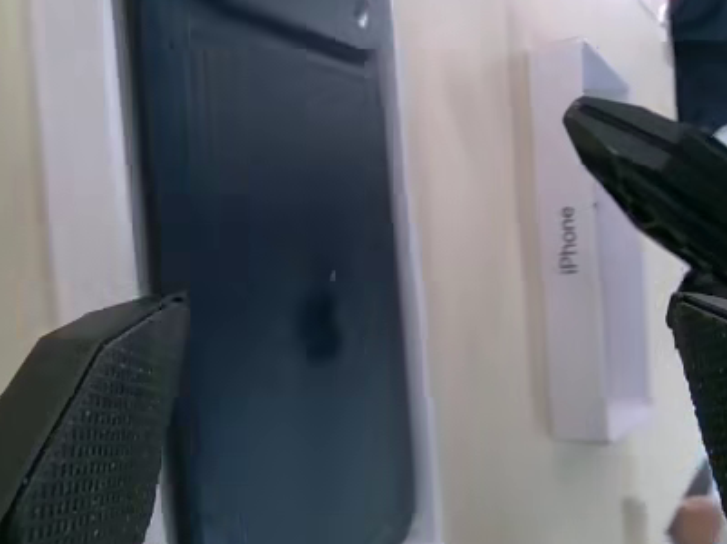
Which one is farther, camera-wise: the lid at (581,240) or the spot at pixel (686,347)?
lid at (581,240)

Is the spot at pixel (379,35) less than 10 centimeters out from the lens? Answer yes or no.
no

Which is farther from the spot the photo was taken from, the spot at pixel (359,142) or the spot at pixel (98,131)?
spot at pixel (359,142)

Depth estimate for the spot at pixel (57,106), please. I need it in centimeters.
12.5

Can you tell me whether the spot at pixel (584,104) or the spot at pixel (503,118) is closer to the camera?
spot at pixel (584,104)

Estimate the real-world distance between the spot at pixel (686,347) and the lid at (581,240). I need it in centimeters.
23.2

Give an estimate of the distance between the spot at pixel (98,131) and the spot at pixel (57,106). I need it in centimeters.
0.8

